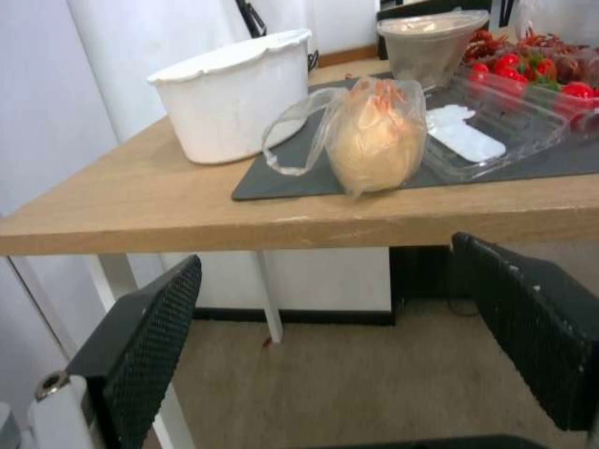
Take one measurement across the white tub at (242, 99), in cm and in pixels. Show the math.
Physical size ≈ 18.3 cm
Edge pixels: (172, 123), (307, 78)
Size in the image = √((307 - 172)² + (123 - 78)²) = 142 px
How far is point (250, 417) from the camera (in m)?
0.93
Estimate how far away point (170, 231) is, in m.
0.30
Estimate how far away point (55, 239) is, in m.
0.36
